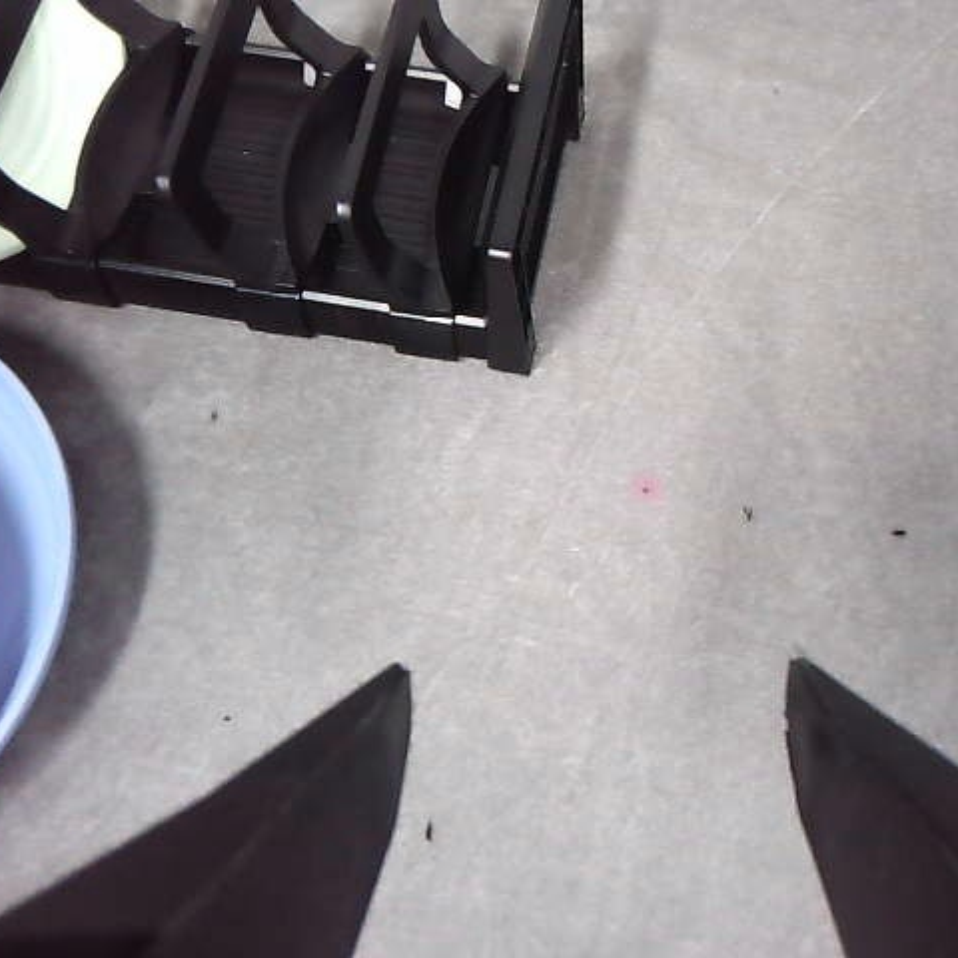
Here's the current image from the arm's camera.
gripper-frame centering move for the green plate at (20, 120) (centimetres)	left: 20.5; up: 7.4
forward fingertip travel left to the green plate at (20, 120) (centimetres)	24.3
